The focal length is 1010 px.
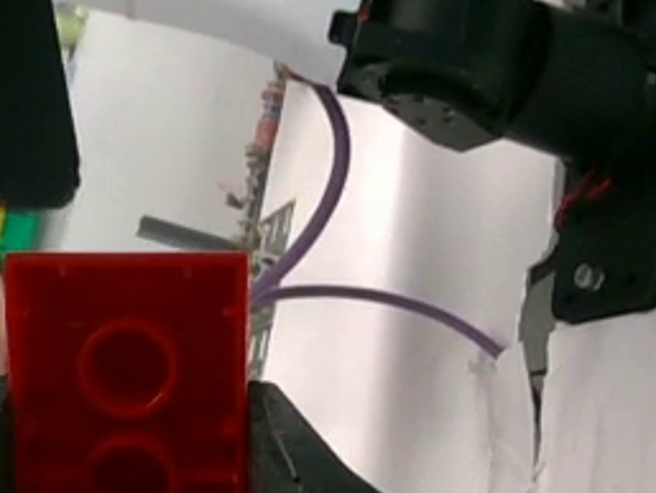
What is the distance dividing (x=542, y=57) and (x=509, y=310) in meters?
0.161

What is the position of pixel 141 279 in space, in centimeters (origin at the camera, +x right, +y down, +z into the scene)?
(-2.4, 0.4, 12.6)

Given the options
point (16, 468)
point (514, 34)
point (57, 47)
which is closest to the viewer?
point (16, 468)

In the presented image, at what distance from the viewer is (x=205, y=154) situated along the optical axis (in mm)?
2319

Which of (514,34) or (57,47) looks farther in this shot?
(514,34)

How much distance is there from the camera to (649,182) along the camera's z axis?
449 millimetres

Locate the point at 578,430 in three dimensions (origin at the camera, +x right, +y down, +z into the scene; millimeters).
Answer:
(107, 81, 458)

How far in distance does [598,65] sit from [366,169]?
37.2 centimetres

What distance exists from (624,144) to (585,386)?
0.353 ft

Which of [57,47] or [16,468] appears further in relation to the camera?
[57,47]

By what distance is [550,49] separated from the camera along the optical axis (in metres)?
0.441

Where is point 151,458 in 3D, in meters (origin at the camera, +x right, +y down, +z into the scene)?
(-0.023, 0.028, 0.128)

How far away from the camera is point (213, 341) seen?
12.8 centimetres

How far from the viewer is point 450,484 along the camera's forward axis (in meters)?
0.564

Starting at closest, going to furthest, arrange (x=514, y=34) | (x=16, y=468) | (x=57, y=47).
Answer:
1. (x=16, y=468)
2. (x=57, y=47)
3. (x=514, y=34)

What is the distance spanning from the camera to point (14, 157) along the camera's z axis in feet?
0.565

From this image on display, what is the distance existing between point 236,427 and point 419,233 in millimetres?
561

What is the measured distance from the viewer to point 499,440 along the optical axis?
53.0cm

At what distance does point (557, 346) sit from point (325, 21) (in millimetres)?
192

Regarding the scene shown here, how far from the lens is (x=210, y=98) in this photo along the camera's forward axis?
234.8 centimetres

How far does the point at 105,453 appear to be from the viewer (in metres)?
0.125
